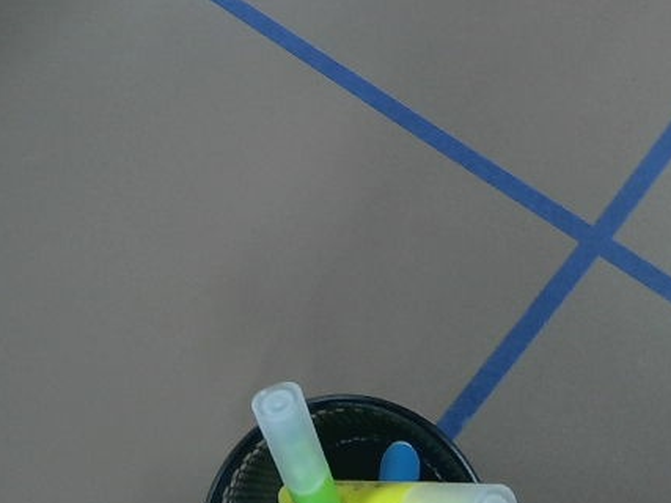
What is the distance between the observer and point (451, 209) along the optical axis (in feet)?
1.14

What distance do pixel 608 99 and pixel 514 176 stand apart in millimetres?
60

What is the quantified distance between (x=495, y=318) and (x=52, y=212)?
0.23 m

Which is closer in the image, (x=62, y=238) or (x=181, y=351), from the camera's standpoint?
(x=181, y=351)

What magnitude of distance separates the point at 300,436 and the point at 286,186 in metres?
0.17

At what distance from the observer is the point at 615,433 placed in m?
0.30

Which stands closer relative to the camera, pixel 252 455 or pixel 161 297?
pixel 252 455

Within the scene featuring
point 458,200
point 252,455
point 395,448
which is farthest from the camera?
point 458,200

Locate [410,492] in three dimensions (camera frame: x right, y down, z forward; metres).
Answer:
(0.023, 0.075, 0.224)

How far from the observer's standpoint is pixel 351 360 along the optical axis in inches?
12.93

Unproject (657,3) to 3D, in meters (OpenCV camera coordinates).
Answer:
(0.160, -0.123, 0.369)

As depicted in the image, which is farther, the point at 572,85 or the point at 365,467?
the point at 572,85

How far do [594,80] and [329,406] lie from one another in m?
0.22

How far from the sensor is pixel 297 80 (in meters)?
0.38

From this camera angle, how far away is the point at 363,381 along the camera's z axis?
32.4cm

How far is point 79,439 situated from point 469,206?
0.698ft

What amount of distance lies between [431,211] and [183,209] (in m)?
0.12

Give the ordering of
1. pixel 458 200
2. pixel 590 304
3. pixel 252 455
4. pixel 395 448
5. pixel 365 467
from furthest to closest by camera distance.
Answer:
pixel 458 200
pixel 590 304
pixel 365 467
pixel 395 448
pixel 252 455

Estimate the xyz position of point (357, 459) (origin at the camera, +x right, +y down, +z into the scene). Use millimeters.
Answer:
(9, 85, 293)

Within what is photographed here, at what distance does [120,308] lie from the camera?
351 mm

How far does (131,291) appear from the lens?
353mm

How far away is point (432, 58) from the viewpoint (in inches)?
14.74

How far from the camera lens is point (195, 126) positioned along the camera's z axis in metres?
0.38
